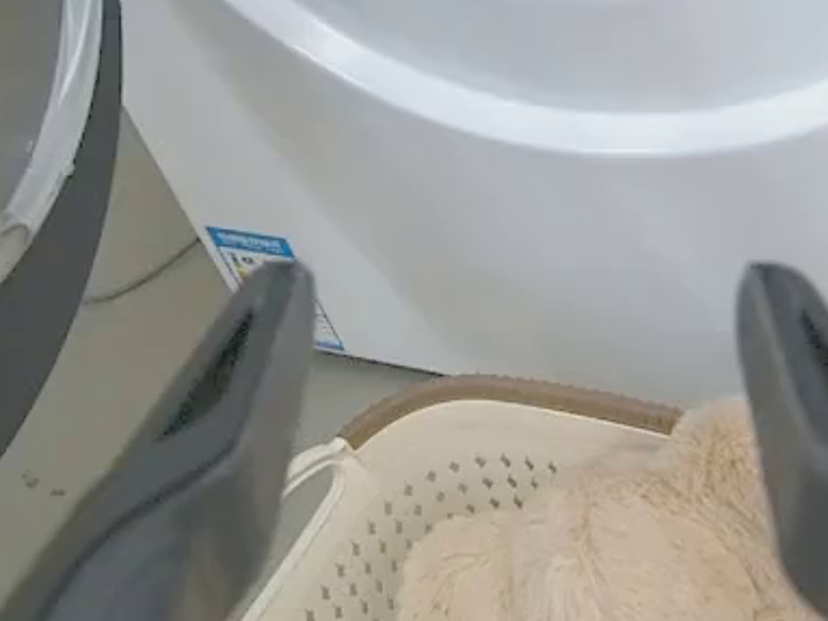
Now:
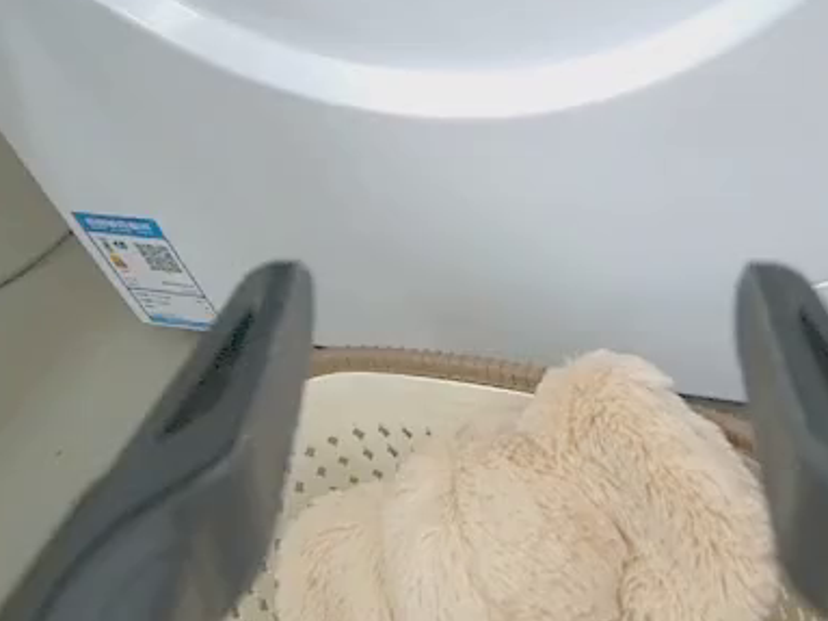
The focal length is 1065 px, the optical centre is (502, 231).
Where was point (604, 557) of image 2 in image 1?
[736, 603]
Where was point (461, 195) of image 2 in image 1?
[597, 231]
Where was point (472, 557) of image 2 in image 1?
[604, 592]
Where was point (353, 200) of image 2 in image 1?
[487, 230]
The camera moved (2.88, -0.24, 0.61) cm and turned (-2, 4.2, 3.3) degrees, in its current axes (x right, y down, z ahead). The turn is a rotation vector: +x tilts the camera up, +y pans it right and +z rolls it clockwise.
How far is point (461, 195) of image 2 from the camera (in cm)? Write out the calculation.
Same point in image 1: (597, 231)
Lens distortion: small
Corrected for the turn = (597, 231) rotated by (2, -4.2, -3.3) degrees = (518, 191)
Shift in x = 518 - 461 = 57 px
Pixels from centre = 518 - 502 = 16 px
Depth = (focal length * move right - pixels from centre * move ahead) / shift = (1065 * 2.88 - 16 * 0.61) / 57 = (3067.2 - 9.76) / 57 = 3057.44 / 57 = 53.6 cm
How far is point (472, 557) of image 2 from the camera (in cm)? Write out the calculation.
Same point in image 1: (604, 592)
Lens distortion: small
Corrected for the turn = (604, 592) rotated by (2, -4.2, -3.3) degrees = (544, 545)
Shift in x = 544 - 472 = 72 px
Pixels from centre = 544 - 502 = 42 px
Depth = (focal length * move right - pixels from centre * move ahead) / shift = (1065 * 2.88 - 42 * 0.61) / 72 = (3067.2 - 25.62) / 72 = 3041.58 / 72 = 42.2 cm
